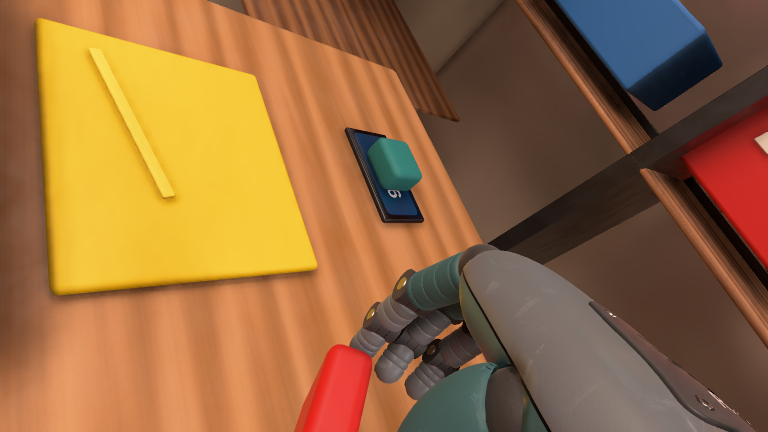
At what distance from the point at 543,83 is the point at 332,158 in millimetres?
1211

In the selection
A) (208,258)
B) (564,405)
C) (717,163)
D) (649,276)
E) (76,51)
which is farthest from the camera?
(649,276)

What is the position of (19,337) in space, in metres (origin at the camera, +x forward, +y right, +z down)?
(0.227, -0.200, 0.067)

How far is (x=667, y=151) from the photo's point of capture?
0.67m

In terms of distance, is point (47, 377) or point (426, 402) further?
point (47, 377)

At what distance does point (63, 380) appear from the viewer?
22.9cm

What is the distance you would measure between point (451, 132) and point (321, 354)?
1.50 m

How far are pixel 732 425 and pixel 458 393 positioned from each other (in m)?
0.05

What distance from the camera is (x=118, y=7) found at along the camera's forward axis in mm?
401

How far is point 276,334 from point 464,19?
1.55 meters

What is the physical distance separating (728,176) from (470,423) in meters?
0.80

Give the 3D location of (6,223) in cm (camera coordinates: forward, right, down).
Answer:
(25.1, -23.0, 0.5)

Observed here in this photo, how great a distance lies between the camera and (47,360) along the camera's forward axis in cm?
22.9

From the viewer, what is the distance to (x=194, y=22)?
45.8 cm

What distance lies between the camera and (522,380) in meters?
0.09

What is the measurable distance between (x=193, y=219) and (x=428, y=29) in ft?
4.76

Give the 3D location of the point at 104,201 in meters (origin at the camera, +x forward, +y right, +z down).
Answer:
(0.284, -0.192, -0.010)

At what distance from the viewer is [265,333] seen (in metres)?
0.32

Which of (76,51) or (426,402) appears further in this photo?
(76,51)

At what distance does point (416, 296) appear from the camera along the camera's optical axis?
16.8 cm

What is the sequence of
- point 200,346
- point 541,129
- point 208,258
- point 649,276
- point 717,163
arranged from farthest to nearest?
point 541,129 → point 649,276 → point 717,163 → point 208,258 → point 200,346

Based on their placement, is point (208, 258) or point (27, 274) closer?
point (27, 274)

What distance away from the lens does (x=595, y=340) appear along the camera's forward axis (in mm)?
87
